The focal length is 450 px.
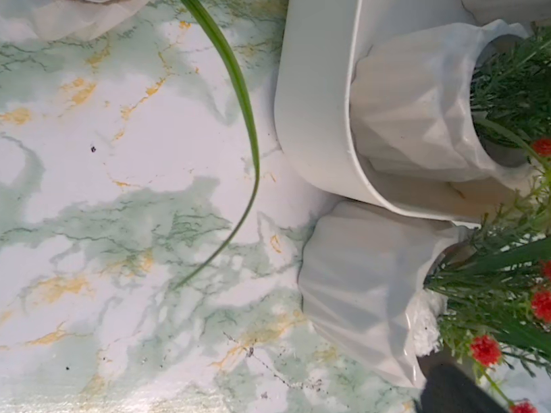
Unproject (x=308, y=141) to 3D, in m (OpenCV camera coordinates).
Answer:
(0.016, -0.033, 0.239)

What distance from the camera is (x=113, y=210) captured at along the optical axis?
23.0 centimetres

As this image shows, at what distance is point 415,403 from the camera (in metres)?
0.388

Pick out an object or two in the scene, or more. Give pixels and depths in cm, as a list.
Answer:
- storage box (331, 51): 22.0 cm

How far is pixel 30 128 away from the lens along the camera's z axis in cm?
20.0

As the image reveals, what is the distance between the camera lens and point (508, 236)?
0.238 meters

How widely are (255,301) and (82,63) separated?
0.548 ft

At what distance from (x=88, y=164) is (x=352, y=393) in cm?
23.7

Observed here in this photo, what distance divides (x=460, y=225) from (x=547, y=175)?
47 millimetres

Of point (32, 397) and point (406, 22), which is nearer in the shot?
point (32, 397)

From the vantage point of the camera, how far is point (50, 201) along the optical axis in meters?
0.211

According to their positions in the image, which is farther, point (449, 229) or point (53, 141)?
point (449, 229)

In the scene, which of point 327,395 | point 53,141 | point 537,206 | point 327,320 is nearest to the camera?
point 53,141

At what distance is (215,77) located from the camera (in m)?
0.255

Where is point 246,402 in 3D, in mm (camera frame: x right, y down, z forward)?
(-20, 108, 295)

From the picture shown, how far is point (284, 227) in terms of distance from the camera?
0.976 ft

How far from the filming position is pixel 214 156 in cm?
26.1

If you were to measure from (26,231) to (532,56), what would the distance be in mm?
260
